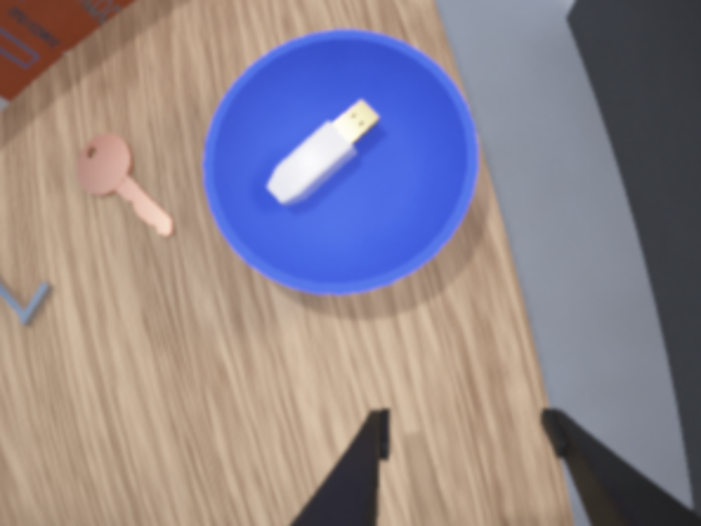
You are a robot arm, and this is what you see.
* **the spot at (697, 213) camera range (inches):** 25
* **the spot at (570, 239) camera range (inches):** 33
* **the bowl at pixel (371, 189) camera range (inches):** 7
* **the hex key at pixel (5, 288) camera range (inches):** 8
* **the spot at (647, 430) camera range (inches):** 32
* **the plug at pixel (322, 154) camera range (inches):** 7
